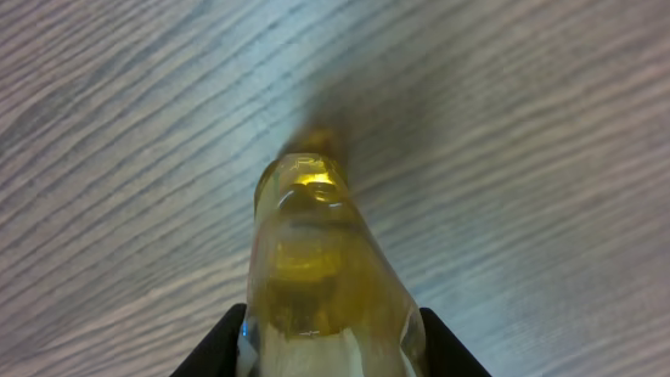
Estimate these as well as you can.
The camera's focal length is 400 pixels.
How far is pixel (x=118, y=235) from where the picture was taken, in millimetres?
Roughly 226 mm from the viewpoint.

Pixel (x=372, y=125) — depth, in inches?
Somewhere near 8.2 in.

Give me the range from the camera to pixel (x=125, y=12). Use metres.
Looks like 0.193 m.

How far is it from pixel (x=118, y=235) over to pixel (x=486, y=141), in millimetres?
Looks like 212 mm.

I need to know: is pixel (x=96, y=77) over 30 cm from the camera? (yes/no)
no

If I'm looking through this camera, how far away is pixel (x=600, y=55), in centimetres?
19.7 cm.

